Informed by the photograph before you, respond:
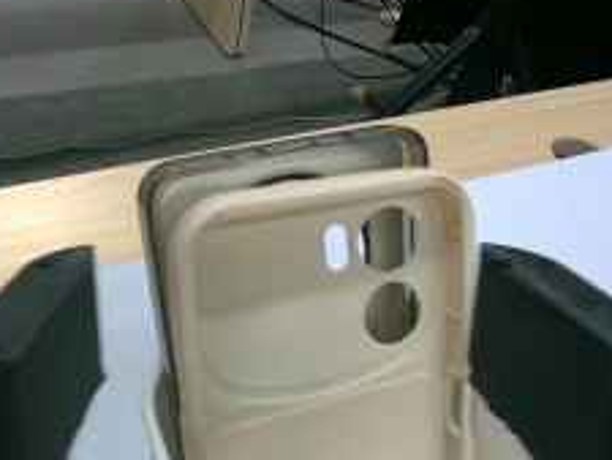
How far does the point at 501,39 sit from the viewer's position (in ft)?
4.740

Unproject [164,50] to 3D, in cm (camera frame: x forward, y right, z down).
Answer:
(174.1, -42.6, -53.7)

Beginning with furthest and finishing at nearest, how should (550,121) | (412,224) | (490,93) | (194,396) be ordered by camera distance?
(490,93) → (550,121) → (412,224) → (194,396)

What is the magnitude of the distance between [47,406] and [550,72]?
153.0 centimetres

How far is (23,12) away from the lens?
176.1 cm

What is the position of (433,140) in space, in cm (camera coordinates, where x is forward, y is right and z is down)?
(46.4, 9.5, -6.8)

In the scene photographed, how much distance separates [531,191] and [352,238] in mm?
286

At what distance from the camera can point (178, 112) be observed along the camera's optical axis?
5.027ft

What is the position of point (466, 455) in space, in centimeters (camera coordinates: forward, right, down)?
(17.9, 4.7, 6.7)

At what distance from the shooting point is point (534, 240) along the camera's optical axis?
37.3 cm

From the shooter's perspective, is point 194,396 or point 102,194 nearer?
point 194,396

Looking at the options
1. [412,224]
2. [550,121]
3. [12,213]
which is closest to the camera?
[412,224]

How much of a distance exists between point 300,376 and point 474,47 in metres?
1.475

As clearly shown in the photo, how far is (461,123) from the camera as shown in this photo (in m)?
0.487

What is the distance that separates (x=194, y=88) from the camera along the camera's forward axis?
1.624m

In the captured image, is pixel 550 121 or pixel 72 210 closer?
pixel 72 210

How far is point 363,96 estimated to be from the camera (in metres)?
1.715

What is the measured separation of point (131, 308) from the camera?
281 mm

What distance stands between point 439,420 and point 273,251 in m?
0.076

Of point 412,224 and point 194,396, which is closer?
point 194,396

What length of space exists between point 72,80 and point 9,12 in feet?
1.429

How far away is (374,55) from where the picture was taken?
6.252ft

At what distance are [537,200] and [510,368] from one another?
331mm
